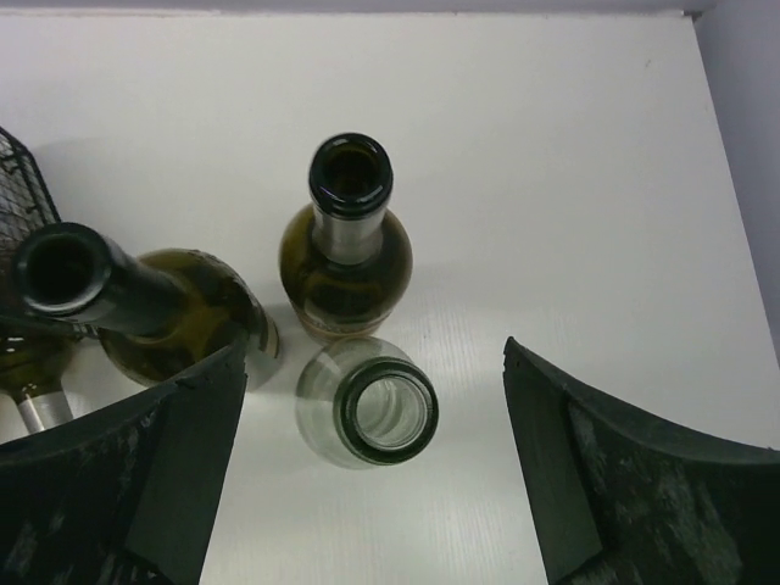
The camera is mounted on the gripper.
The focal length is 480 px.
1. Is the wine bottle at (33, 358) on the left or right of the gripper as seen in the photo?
left
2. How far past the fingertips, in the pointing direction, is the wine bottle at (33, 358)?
about 10.7 cm
